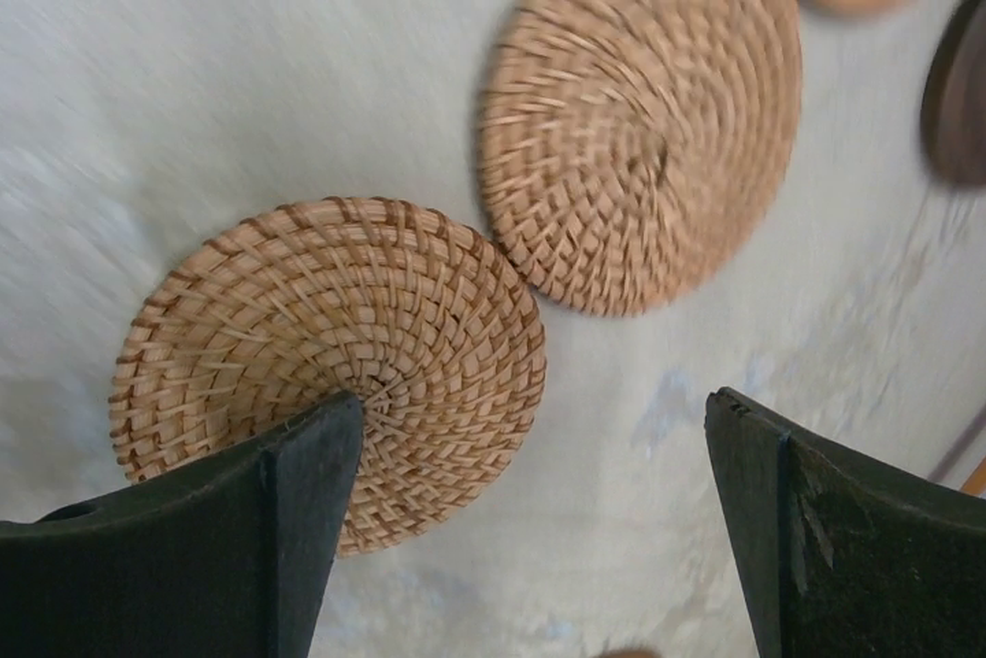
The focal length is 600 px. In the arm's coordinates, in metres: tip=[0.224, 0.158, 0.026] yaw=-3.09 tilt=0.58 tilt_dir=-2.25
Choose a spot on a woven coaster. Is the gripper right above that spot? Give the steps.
Woven coaster: at (354, 295)
Where the gripper would land: (503, 364)
Gap right in the image ~ -0.037 m
Gap up in the image ~ 0.028 m
Image right, in the arm's axes = (cos(yaw), sin(yaw)) = (cos(-3.09), sin(-3.09)) = (-0.999, -0.052)
Image up, in the arm's axes = (-sin(yaw), cos(yaw)) = (0.052, -0.999)
Move = gap right * image right + gap up * image up = -0.037 * (-0.999, -0.052) + 0.028 * (0.052, -0.999) = (0.038, -0.026) m
Target = tip + move = (0.224, 0.158) + (0.038, -0.026) = (0.262, 0.132) m
Length of the move = sqrt(0.038**2 + (-0.026)**2) = 0.046 m
Lined up (within 0.02 m)? 0.046 >= 0.02, so no
